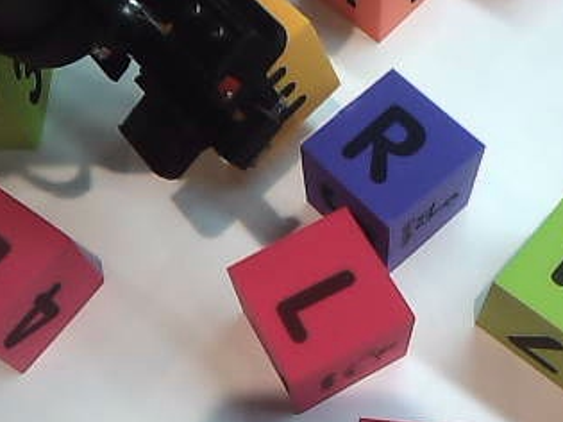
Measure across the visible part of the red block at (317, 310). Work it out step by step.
Actual span ≈ 5.1 cm
Edge pixels: (261, 341), (387, 273)
Span in pixels = √((387 − 261)² + (341 − 273)²) = 143 px
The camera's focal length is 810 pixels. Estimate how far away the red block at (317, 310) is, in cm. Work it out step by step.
Depth = focal length × actual span ÷ span in pixels = 810 × 5.1 ÷ 143 = 28.9 cm
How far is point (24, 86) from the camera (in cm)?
36.1
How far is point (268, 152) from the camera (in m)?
0.367
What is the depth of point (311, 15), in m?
0.398
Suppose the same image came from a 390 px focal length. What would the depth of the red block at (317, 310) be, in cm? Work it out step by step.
Depth = focal length × actual span ÷ span in pixels = 390 × 5.1 ÷ 143 = 13.9 cm
